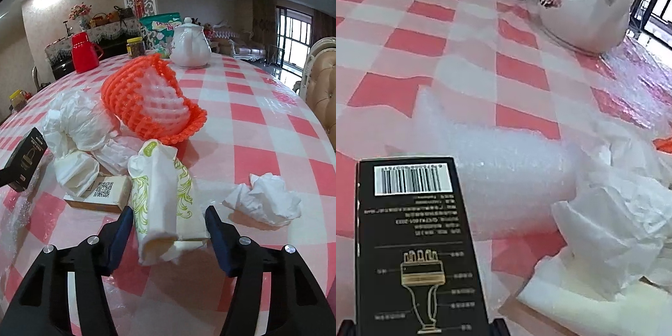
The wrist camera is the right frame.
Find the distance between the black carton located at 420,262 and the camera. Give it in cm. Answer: The depth is 11.9 centimeters.
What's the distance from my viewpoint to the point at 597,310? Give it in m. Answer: The depth is 0.159 meters.
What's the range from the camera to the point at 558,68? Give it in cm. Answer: Its depth is about 45.1 centimeters.
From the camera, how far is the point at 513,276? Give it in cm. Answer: 20.0 centimeters from the camera.
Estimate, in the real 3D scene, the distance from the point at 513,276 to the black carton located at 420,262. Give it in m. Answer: The distance is about 0.091 meters.
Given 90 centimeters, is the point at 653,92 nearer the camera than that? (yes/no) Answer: yes
